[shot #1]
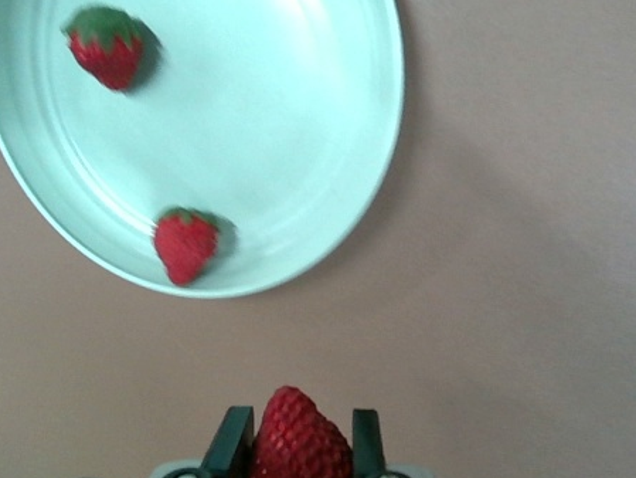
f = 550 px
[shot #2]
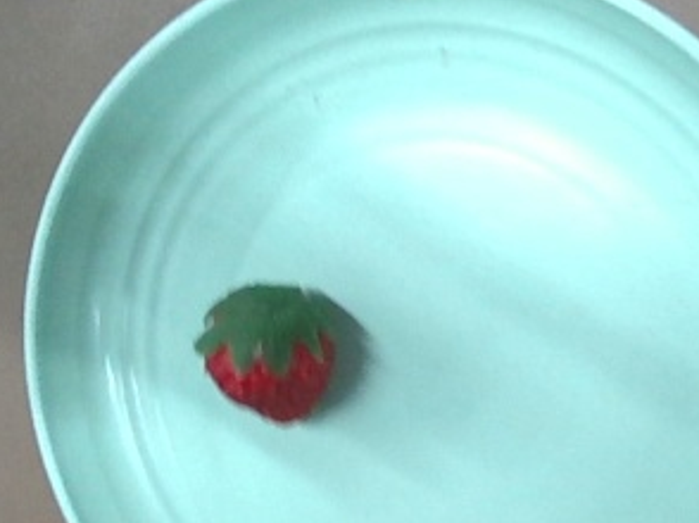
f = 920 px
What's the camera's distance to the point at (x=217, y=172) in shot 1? 26.6 centimeters
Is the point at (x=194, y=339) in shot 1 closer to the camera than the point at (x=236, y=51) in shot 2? no
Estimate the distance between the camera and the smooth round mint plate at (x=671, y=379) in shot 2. 20.3 centimeters
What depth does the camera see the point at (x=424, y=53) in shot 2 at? 21.0 centimeters
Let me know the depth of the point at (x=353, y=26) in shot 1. 22.6 centimeters
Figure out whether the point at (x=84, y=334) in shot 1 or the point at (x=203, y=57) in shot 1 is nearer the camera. the point at (x=203, y=57) in shot 1
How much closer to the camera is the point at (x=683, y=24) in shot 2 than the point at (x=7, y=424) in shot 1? 16.9 centimeters
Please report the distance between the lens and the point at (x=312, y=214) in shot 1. 25.2 centimeters
